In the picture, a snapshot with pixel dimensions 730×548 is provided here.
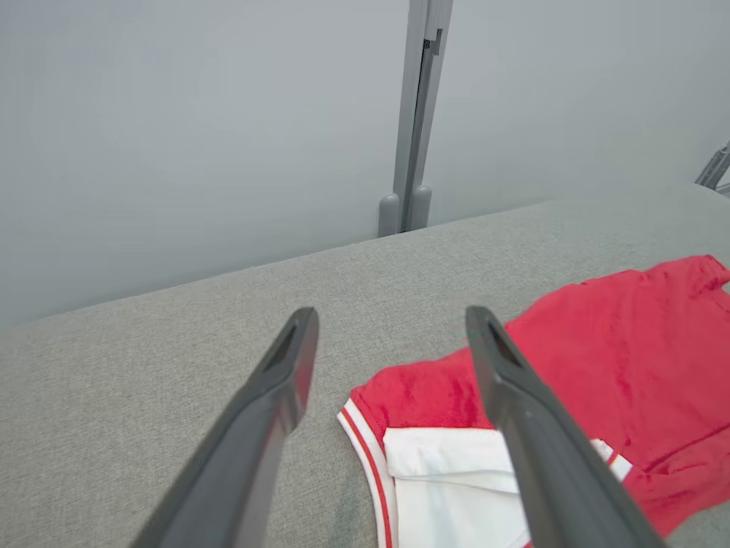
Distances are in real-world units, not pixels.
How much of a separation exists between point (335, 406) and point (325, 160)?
17.36 inches

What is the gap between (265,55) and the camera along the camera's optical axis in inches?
19.18

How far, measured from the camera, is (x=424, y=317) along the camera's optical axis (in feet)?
1.095

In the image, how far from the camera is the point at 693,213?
1.580ft

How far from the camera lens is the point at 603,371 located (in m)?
0.270

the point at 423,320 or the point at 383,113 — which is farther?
the point at 383,113

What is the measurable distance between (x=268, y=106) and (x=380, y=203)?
0.854 ft

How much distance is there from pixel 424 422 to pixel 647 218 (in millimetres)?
443

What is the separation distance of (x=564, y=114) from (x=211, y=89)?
641 millimetres

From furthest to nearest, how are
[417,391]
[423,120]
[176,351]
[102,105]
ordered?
[423,120] → [102,105] → [176,351] → [417,391]

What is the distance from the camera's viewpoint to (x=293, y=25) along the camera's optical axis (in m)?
0.474

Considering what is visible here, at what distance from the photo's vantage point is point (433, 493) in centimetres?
21.5

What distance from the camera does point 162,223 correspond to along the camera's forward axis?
1.925ft

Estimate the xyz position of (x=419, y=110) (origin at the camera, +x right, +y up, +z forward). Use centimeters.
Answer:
(9.2, 27.1, 62.4)

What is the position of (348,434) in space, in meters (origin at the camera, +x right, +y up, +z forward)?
(-0.010, -0.107, 0.247)

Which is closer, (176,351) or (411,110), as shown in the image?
(176,351)

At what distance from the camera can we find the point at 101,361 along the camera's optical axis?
31.7cm

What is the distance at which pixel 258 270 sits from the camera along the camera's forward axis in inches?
15.90

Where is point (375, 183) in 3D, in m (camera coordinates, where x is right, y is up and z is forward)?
(0.021, 0.162, 0.678)

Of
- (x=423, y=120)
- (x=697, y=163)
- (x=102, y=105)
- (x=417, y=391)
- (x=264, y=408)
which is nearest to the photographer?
(x=264, y=408)

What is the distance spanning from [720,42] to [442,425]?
1.040 meters

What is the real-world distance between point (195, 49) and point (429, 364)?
451 millimetres

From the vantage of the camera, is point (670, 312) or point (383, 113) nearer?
point (670, 312)
